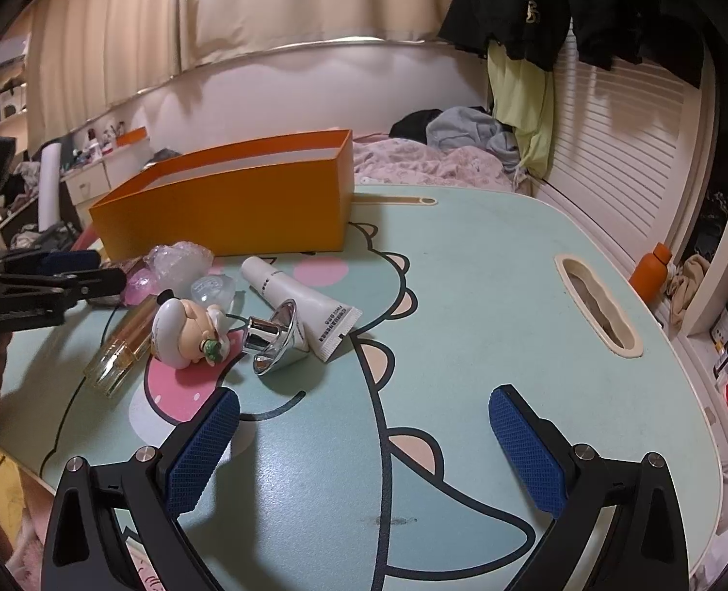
distant one of the surface at (353, 501), the surface at (143, 377): surface at (143, 377)
the surface at (234, 362)–the surface at (422, 282) distance (centimeters): 12
depth of the surface at (423, 321) (centimeters): 15
camera depth of the surface at (273, 72) (centimeters): 111
the surface at (234, 362) z-depth (centimeters): 13
the surface at (446, 194) observed depth (centimeters): 30
